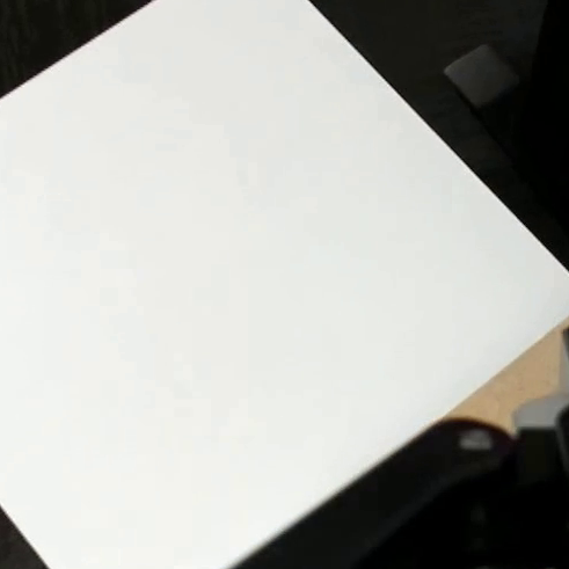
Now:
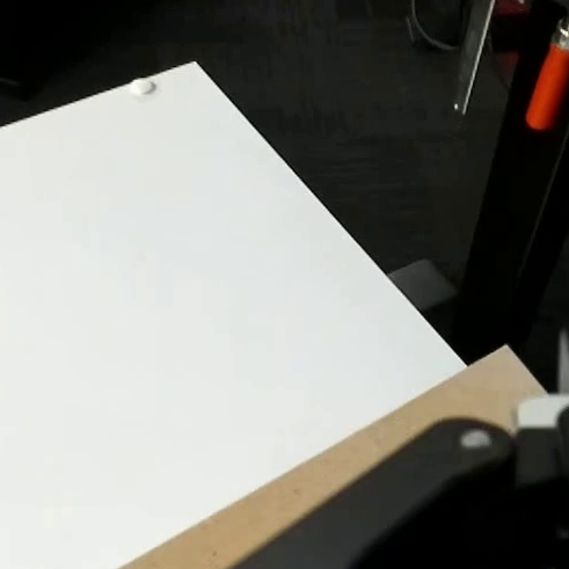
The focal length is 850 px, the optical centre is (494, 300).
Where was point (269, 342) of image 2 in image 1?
[372, 254]
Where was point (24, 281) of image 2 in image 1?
[142, 214]
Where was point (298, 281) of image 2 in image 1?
[389, 187]
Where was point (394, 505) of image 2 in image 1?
on the gripper
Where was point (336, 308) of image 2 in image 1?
[429, 213]
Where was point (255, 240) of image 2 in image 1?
[343, 147]
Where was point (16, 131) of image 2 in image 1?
[95, 50]
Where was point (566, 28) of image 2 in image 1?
out of view
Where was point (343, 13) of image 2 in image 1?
out of view
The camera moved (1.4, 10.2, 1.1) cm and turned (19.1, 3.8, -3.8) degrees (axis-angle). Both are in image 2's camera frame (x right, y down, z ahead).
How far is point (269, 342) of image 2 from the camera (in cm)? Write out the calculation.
Match in image 1: (372, 254)
Lens distortion: small
With the camera's turn undone = (372, 254) rotated by (-19.1, -3.8, 3.8) degrees = (301, 534)
Disparity in y = 534 − 342 = 192 px
Pixels from centre = 534 − 300 = 234 px
Depth = (focal length × move down − pixels from centre × move ahead) ÷ disparity = (850 × 10.2 − 234 × 1.1) ÷ 192 = (8670 − 257.4) ÷ 192 = 8412.6 ÷ 192 = 43.8 cm
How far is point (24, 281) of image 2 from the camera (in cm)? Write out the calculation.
Match in image 1: (142, 214)
Lens distortion: small
With the camera's turn undone = (142, 214) rotated by (-19.1, -3.8, 3.8) degrees = (64, 476)
Disparity in y = 476 − 281 = 195 px
Pixels from centre = 476 − 300 = 176 px
Depth = (focal length × move down − pixels from centre × move ahead) ÷ disparity = (850 × 10.2 − 176 × 1.1) ÷ 195 = (8670 − 193.6) ÷ 195 = 8476.4 ÷ 195 = 43.5 cm
